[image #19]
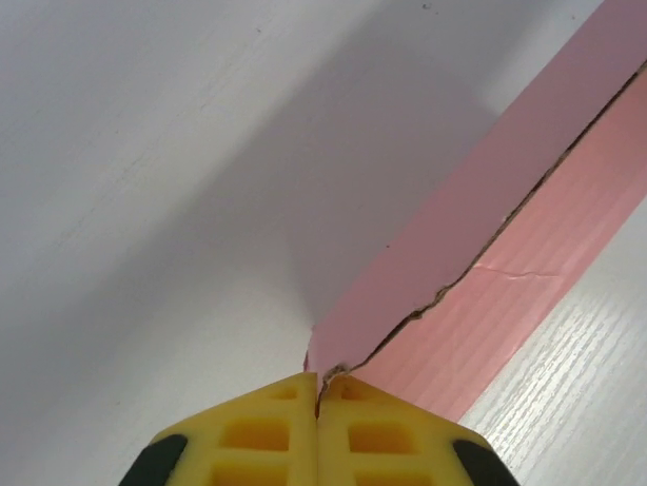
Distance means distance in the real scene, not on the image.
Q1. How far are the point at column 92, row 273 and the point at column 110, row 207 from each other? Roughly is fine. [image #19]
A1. 0.04 metres

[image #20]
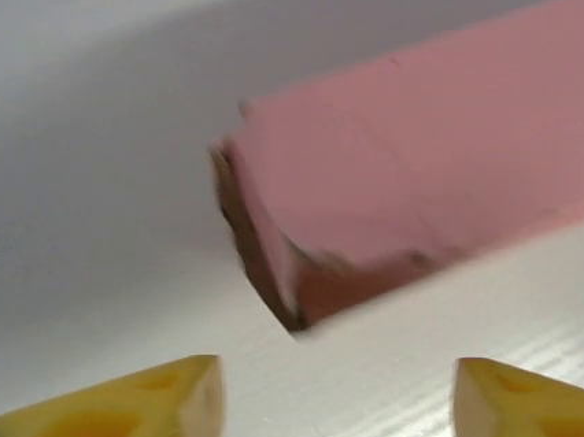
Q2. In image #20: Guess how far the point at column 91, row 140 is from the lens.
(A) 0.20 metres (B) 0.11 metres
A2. (A) 0.20 metres

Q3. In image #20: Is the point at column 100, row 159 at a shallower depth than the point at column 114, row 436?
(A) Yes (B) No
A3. (B) No

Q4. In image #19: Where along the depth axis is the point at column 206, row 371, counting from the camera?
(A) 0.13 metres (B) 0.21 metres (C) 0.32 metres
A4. (B) 0.21 metres

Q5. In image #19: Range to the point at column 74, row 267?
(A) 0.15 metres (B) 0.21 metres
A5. (B) 0.21 metres

